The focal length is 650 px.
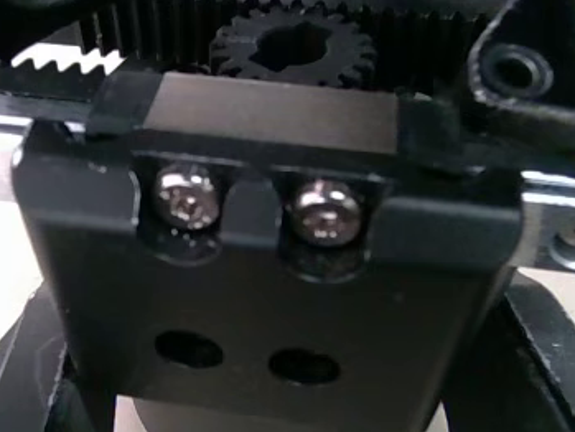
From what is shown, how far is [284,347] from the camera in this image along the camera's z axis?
6.0 cm

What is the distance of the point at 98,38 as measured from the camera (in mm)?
74

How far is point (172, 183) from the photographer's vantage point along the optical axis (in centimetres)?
5.3

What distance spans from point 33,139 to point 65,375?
2.5cm

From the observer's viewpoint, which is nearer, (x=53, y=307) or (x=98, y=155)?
(x=98, y=155)

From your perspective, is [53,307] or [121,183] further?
[53,307]

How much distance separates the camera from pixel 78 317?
60 millimetres

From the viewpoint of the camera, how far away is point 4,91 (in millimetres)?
61

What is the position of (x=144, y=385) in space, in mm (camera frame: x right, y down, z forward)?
(-15, 17, 66)

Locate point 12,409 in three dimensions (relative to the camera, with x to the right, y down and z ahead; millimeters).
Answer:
(-27, 19, 61)

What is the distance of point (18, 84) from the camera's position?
6.2 centimetres

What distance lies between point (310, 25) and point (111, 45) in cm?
2.3

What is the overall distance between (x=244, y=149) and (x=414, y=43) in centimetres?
3.0

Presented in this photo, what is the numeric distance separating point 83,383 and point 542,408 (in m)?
0.05

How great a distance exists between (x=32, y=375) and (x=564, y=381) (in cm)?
5.3

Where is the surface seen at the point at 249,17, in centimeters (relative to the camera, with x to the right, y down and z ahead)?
(-0.4, -2.2, 7.2)

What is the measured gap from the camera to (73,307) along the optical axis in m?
0.06

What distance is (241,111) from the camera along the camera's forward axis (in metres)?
0.06

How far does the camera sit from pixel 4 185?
6.1 centimetres

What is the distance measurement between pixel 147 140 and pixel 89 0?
0.072 feet
